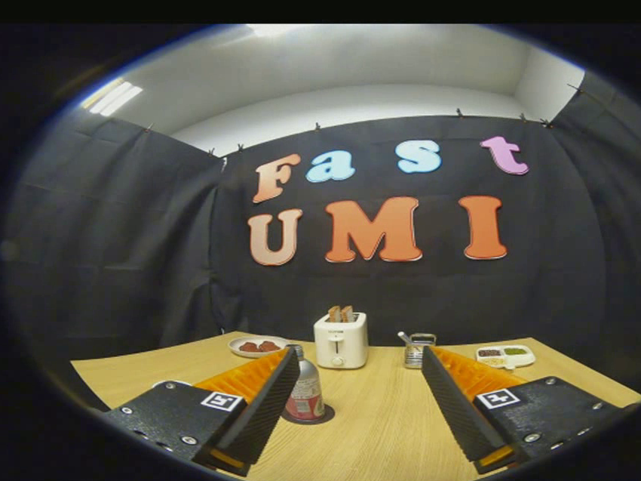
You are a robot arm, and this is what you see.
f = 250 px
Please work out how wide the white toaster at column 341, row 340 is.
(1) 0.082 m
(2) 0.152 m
2
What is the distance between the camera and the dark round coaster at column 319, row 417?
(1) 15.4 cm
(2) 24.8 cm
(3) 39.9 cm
3
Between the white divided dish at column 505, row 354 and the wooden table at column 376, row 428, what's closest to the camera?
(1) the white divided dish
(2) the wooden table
2
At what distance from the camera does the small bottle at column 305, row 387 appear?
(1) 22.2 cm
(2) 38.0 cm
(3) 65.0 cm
2
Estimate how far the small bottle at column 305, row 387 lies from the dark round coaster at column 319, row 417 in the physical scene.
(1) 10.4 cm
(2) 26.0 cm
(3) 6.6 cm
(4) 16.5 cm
1
